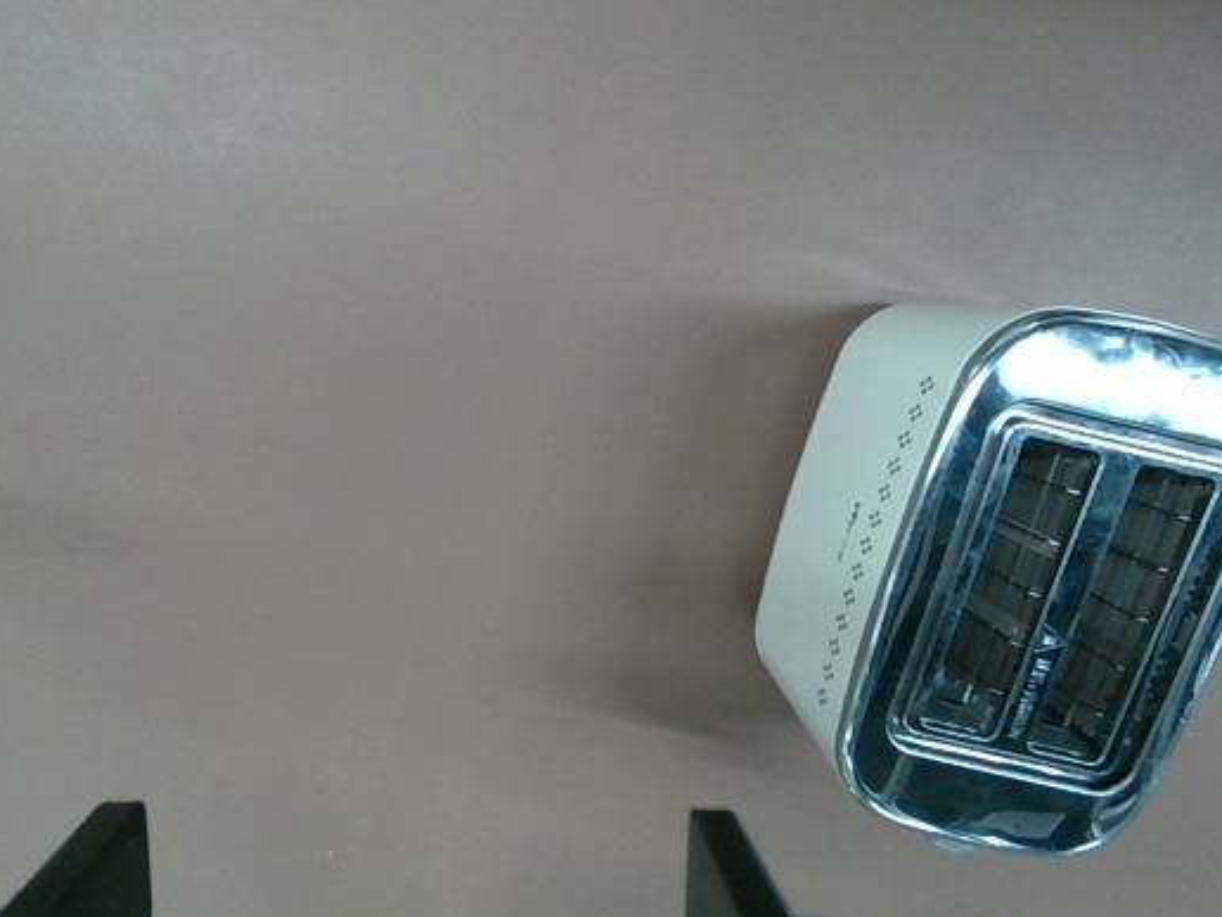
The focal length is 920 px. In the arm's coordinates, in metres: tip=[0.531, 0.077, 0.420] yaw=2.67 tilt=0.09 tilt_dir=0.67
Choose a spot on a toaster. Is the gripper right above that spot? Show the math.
Toaster: at (993, 619)
Going straight down, the gripper lands at: (486, 459)
Offset right in the image: about 0.239 m
Offset up in the image: about -0.053 m
Image right, in the arm's axes = (cos(yaw), sin(yaw)) = (cos(2.67), sin(2.67)) = (-0.891, 0.454)
Image up, in the arm's axes = (-sin(yaw), cos(yaw)) = (-0.454, -0.891)
Move = offset right * image right + offset up * image up = 0.239 * (-0.891, 0.454) + (-0.053) * (-0.454, -0.891) = (-0.189, 0.156) m
Target = tip + move = (0.531, 0.077) + (-0.189, 0.156) = (0.342, 0.233) m
Length of the move = sqrt((-0.189)^2 + 0.156^2) = 0.245 m
Lined up (within 0.02 m)? 0.245 >= 0.02, so no
